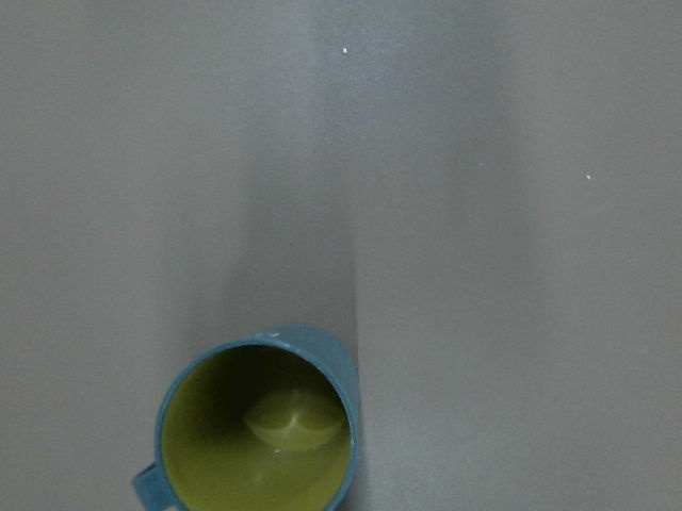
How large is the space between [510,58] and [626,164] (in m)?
0.091

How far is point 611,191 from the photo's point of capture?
0.284 m

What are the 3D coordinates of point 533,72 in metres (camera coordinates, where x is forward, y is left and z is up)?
(0.290, -0.112, 0.107)

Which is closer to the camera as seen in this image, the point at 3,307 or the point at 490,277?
the point at 490,277

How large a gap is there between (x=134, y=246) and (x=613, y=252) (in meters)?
0.285

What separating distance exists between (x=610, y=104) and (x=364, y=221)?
0.157 meters

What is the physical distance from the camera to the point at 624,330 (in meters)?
0.280

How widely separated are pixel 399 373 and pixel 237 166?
0.518 feet

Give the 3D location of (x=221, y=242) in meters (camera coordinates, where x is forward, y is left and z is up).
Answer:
(0.301, 0.074, 0.007)

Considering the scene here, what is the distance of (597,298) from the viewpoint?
282 mm

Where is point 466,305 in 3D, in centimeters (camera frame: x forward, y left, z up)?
(28.8, -7.2, -3.0)

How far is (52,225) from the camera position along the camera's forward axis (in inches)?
12.18

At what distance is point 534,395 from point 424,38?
22.0 cm

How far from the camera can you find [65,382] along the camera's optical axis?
305mm

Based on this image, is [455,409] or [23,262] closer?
[455,409]

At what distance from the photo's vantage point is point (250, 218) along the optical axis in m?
0.300

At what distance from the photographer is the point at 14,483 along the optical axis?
305 millimetres

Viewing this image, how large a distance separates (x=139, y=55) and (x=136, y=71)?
1.0 cm

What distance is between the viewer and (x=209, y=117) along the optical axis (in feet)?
0.997

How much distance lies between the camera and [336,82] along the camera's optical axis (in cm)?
29.8

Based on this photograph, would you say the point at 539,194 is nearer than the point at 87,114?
Yes
